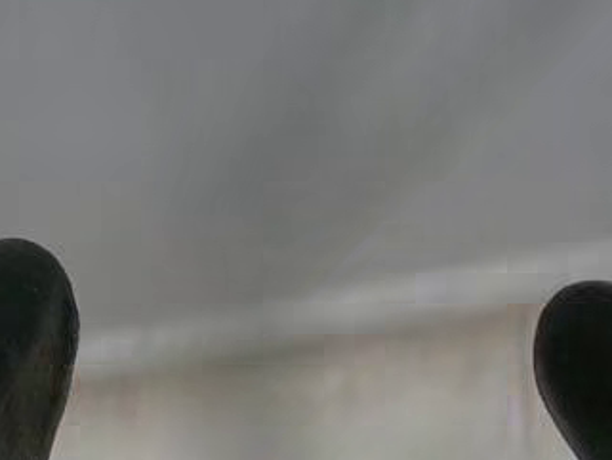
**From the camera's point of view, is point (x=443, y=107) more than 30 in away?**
no

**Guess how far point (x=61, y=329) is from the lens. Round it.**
approximately 4 in

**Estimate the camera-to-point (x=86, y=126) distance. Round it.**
approximately 16 in

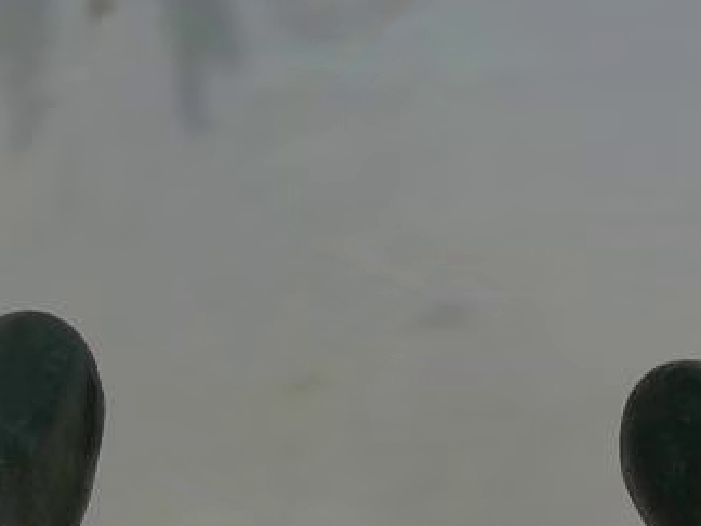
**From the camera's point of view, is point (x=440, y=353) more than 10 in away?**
yes

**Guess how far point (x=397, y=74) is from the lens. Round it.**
approximately 17 in

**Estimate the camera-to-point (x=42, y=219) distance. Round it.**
approximately 16 in

